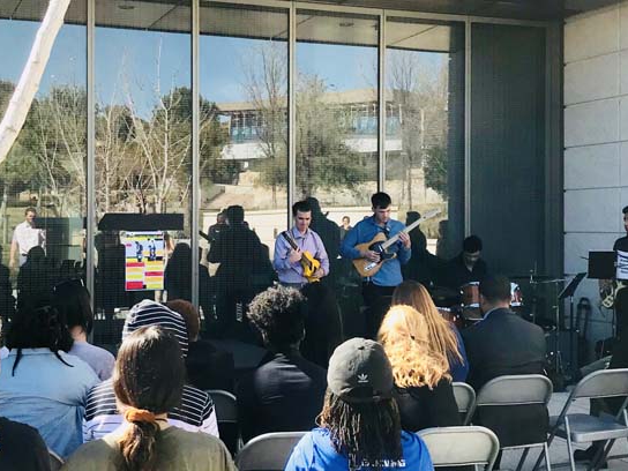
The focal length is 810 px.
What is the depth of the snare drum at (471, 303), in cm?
745.3
